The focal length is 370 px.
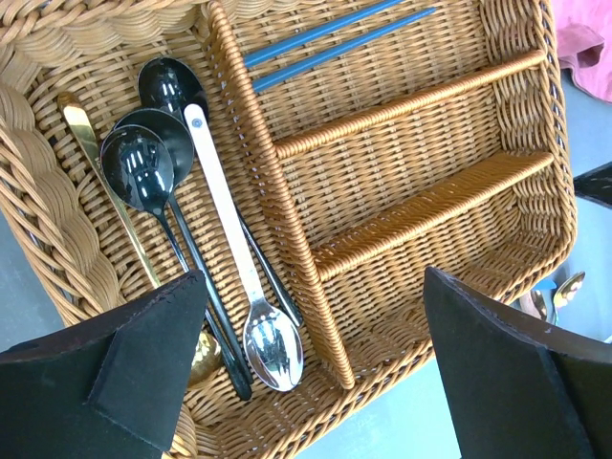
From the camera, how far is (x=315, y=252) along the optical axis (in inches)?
11.13

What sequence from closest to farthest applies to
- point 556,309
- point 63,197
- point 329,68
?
1. point 63,197
2. point 329,68
3. point 556,309

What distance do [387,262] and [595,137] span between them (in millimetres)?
339

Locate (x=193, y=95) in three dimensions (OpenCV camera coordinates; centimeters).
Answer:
(-7.2, -8.2, 22.7)

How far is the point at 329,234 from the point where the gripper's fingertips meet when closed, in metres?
0.156

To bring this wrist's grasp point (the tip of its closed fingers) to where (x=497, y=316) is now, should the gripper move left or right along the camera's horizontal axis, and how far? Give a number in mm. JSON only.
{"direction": "right", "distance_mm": 47}

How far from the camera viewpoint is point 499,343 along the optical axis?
0.086 m

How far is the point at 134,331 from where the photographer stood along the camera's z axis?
0.091 meters

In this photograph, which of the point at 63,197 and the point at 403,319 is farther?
the point at 403,319

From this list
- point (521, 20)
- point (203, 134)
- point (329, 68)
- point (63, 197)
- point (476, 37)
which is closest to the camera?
point (63, 197)

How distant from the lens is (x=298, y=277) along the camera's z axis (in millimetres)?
260

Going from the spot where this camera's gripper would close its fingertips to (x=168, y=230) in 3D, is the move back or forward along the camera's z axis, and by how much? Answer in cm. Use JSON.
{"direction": "forward", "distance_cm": 9.0}

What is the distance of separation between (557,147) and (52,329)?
1.368 feet

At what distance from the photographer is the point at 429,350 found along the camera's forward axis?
0.977 ft

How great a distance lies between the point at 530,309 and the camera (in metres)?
0.417

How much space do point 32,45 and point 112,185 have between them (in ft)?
0.244

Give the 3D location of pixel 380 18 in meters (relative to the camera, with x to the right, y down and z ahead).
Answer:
(0.055, -0.169, 0.296)

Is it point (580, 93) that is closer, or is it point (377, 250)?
point (377, 250)

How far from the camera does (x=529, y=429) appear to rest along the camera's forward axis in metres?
0.075

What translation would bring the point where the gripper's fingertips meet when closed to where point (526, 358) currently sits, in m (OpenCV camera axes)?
(0.043, 0.007, -0.074)

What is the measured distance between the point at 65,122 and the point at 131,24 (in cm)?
6.8

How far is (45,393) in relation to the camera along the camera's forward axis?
62 millimetres

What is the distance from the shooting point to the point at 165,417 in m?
0.110

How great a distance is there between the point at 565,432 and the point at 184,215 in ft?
0.760

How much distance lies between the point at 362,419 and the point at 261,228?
214 millimetres

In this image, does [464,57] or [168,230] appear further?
[464,57]

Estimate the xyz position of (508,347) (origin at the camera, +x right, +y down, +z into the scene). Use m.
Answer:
(0.044, 0.026, 0.082)
